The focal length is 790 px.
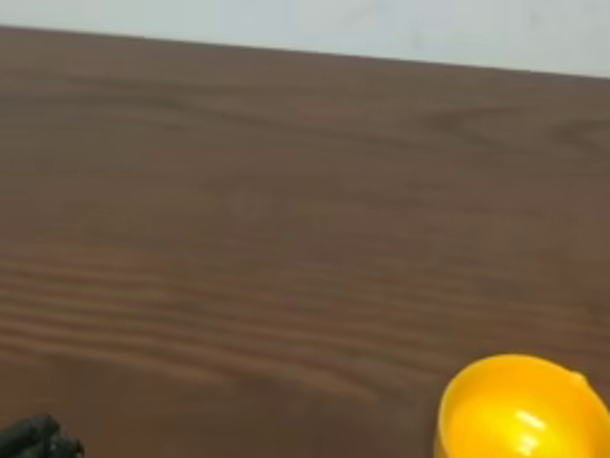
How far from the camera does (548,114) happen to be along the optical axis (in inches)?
20.80

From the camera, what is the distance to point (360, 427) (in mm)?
310

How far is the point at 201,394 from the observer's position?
330 millimetres

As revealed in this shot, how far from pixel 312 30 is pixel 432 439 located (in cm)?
38.9

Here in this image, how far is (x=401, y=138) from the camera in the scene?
1.652 ft

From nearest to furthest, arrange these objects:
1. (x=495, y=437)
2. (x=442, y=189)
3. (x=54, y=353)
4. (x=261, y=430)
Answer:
(x=495, y=437) < (x=261, y=430) < (x=54, y=353) < (x=442, y=189)

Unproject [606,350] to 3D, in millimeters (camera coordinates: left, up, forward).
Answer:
(-134, -55, 335)

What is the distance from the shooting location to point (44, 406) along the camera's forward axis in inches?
13.07

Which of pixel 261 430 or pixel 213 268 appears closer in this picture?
pixel 261 430

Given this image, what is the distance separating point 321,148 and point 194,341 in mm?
178

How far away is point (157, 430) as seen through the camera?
1.039 feet

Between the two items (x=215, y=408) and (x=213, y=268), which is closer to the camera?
(x=215, y=408)

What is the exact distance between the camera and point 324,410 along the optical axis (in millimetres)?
319

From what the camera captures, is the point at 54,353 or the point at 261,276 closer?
the point at 54,353

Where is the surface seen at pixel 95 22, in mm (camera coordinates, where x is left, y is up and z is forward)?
(160, 162, 649)

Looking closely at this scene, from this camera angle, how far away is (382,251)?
405 millimetres

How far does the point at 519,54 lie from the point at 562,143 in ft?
0.39

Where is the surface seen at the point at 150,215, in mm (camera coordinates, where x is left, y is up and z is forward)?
(79, 8, 439)

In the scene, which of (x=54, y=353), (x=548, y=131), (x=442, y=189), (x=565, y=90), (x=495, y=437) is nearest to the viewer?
(x=495, y=437)

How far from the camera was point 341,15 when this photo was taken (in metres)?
0.60

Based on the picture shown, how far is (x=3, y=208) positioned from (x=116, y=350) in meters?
0.14

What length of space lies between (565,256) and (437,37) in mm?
256

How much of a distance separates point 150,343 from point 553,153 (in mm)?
273
